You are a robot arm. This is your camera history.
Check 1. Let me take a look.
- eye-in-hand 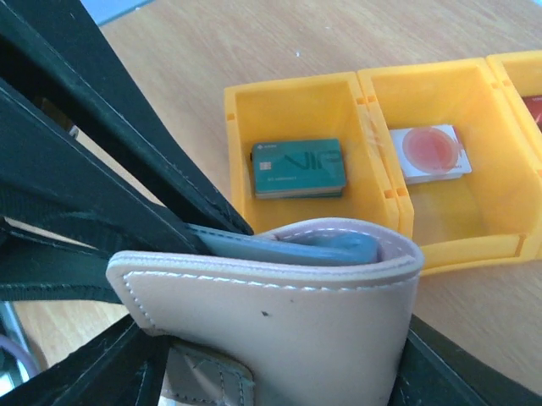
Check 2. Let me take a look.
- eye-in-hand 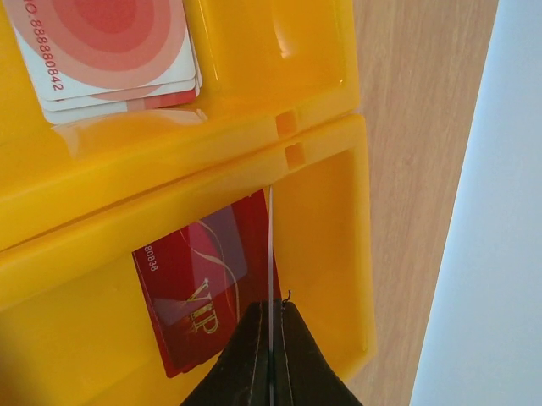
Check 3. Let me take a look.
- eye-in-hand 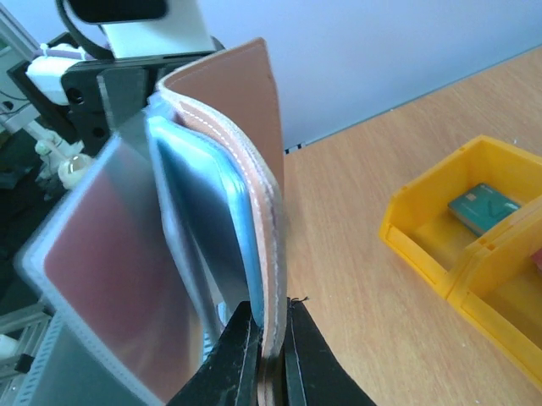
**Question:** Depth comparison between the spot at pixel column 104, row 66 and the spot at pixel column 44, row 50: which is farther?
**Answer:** spot at pixel column 44, row 50

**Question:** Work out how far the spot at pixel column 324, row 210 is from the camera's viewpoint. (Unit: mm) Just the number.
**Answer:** 562

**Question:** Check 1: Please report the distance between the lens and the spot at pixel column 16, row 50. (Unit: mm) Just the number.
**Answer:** 63

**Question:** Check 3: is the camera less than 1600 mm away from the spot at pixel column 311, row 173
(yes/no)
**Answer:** Yes

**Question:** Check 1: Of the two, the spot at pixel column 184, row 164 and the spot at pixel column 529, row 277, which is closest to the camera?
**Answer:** spot at pixel column 184, row 164

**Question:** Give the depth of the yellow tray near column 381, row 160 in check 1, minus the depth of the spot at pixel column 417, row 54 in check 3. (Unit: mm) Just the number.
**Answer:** -408

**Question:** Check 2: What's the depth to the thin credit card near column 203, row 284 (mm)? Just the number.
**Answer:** 139

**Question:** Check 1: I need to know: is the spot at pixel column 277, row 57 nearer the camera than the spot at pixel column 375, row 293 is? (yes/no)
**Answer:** No

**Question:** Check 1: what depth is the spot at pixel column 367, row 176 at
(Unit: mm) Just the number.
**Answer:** 270

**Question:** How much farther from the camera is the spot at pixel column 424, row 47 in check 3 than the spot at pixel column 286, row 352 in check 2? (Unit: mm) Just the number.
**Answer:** 593

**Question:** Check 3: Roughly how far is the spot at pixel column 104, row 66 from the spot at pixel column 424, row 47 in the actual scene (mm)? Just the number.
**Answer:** 681

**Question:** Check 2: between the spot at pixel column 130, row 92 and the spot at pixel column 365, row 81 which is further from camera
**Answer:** spot at pixel column 365, row 81

